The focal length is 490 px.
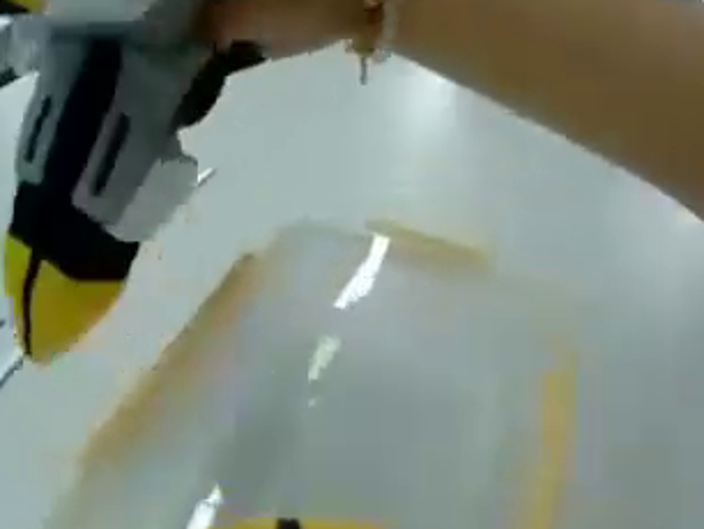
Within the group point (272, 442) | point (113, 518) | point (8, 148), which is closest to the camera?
point (113, 518)

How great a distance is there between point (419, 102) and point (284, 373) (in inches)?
16.84

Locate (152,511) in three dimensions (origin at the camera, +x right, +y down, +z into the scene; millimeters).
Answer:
(-89, 113, 188)

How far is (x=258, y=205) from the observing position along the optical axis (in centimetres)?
38.2

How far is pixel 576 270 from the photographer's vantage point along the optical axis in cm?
33.9

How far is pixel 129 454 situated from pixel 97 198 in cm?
14.0

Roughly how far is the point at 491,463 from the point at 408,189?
0.814ft

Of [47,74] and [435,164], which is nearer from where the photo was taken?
[47,74]

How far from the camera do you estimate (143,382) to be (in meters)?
0.244

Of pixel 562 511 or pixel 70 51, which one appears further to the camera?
pixel 562 511

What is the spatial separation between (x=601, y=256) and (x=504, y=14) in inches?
10.55

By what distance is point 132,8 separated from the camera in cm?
10.2

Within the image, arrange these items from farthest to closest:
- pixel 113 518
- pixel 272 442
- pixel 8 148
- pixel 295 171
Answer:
pixel 8 148, pixel 295 171, pixel 272 442, pixel 113 518

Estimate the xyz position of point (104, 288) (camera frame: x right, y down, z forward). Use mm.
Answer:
(-84, 8, 151)

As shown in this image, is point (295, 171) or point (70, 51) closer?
point (70, 51)

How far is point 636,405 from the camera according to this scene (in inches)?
9.73

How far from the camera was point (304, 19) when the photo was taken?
0.505ft

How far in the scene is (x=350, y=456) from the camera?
22.1 centimetres

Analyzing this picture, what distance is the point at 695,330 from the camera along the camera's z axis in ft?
0.976

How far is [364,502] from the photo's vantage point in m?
0.202

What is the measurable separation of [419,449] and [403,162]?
0.290 m

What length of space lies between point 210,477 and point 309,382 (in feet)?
0.243

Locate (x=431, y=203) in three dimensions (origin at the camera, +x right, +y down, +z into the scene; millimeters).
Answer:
(66, -50, 395)
